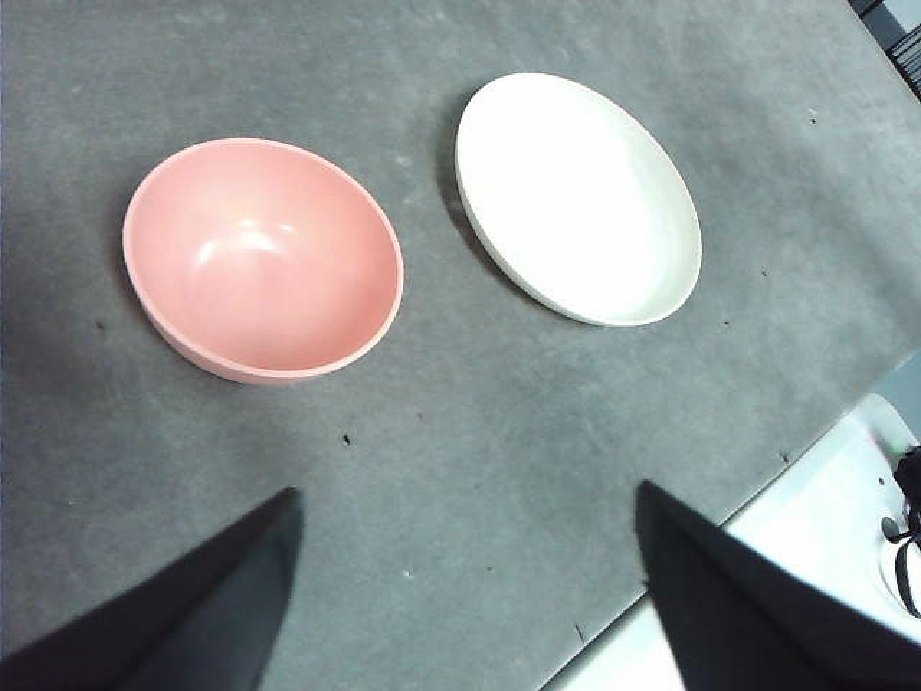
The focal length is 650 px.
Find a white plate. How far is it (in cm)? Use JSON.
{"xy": [577, 200], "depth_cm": 47.6}
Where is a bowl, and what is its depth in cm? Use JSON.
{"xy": [264, 259], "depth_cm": 33.9}
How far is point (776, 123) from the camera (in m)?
0.665
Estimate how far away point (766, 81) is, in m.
0.691
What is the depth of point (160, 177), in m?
0.281
